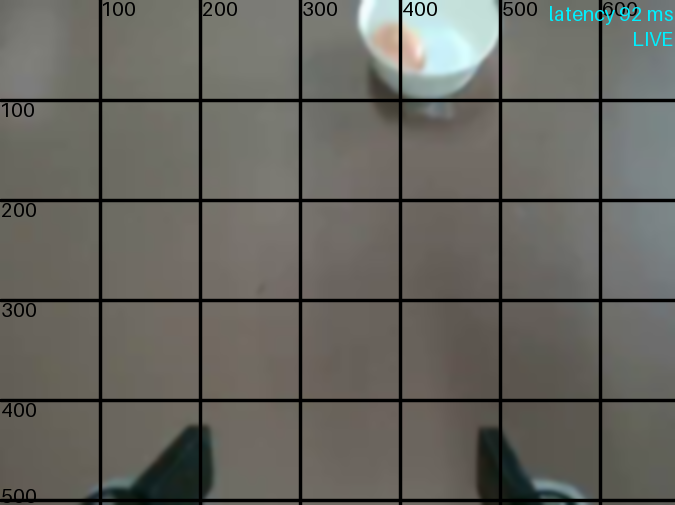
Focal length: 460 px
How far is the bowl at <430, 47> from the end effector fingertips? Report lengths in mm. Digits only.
370

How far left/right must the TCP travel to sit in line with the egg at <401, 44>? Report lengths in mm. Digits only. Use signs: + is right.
+30

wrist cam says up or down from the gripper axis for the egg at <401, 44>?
up

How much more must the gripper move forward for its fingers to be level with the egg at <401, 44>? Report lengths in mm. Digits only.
261

